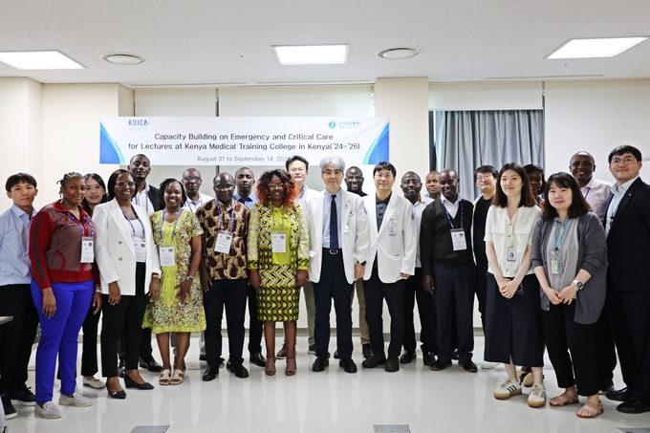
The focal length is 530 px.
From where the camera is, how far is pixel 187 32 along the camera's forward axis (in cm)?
498

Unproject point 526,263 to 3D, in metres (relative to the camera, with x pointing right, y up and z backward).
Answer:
(1.42, -0.33, -3.74)

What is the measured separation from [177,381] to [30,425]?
114 cm

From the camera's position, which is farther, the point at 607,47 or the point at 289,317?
the point at 607,47

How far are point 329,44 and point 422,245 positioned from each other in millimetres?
2259

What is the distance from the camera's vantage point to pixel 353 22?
188 inches

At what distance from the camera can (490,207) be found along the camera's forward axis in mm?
3990

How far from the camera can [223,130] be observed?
669 centimetres

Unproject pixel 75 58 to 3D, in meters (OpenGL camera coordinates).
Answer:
(-2.70, 1.71, -5.75)

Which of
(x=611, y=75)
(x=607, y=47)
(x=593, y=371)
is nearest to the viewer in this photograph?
(x=593, y=371)

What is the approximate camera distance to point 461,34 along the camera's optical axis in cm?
516

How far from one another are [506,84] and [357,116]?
6.63 ft

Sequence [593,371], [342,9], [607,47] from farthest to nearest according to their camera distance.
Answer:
[607,47] → [342,9] → [593,371]

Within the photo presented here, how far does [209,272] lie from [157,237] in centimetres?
51

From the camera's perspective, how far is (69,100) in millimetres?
6855

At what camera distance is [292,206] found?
4578 millimetres

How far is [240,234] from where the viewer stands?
4453 millimetres

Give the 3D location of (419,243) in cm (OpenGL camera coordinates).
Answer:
(87, -25, -487)

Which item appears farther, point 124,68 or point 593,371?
point 124,68

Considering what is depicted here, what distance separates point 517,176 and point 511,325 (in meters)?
1.08

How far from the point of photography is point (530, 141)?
721cm

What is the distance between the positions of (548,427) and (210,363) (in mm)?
2645

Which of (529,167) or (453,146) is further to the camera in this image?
(453,146)
